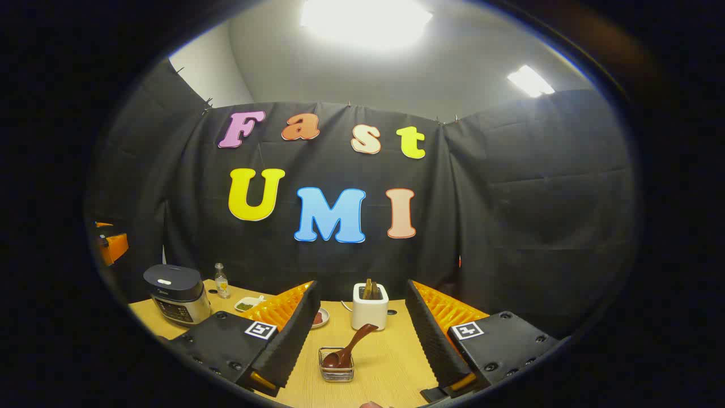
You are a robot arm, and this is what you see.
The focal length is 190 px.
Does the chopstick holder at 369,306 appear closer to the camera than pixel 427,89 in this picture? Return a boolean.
true
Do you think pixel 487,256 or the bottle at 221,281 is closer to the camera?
bottle at 221,281
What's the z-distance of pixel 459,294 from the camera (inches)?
30.9
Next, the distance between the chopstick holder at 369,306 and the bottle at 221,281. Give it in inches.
25.5
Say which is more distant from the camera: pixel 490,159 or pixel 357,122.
pixel 357,122
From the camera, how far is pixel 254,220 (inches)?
31.6
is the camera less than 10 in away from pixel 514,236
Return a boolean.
false
